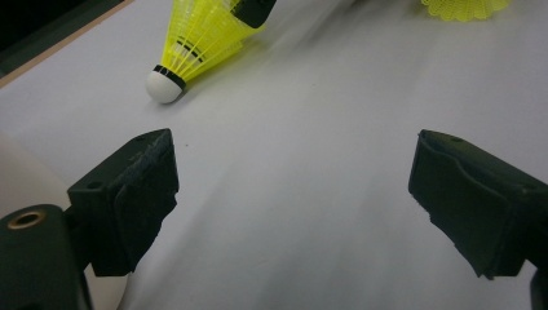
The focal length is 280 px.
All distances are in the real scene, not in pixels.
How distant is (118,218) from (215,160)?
0.11 meters

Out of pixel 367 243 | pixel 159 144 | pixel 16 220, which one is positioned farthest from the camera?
pixel 367 243

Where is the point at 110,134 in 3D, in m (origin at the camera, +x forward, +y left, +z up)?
(0.221, 0.129, 0.016)

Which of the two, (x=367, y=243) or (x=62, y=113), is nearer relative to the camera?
(x=367, y=243)

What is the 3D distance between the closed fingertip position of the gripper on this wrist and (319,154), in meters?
0.06

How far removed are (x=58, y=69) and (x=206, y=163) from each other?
0.27m

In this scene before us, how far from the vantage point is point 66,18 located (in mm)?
1460

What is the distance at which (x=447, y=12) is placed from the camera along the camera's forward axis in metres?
0.22

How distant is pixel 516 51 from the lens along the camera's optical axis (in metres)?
0.19

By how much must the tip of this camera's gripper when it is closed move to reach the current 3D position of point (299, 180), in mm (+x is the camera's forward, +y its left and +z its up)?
(46, -4, -12)

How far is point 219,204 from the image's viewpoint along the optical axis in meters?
0.16

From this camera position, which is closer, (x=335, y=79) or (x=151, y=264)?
(x=151, y=264)

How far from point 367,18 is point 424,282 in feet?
0.73

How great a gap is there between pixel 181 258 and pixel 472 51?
0.23 meters

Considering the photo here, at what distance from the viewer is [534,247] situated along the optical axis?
6.2 cm

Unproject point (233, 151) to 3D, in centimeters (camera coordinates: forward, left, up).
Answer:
(18.2, 2.6, 0.2)

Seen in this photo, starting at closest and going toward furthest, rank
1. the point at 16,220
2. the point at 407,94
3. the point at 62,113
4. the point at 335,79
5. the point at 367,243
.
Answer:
the point at 16,220 < the point at 367,243 < the point at 407,94 < the point at 335,79 < the point at 62,113

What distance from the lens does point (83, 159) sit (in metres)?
0.21

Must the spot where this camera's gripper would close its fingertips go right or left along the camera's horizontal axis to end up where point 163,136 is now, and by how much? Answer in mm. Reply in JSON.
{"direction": "left", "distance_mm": 45}

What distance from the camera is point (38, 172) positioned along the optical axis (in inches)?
8.24

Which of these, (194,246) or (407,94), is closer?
(194,246)

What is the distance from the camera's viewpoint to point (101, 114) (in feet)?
0.80

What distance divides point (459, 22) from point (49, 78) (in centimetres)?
41.1

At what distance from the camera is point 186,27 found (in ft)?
0.72

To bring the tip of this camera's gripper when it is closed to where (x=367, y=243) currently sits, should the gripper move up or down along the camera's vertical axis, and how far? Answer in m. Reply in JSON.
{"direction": "down", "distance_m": 0.038}

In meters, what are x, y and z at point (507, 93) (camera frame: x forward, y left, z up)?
(0.165, -0.138, 0.037)
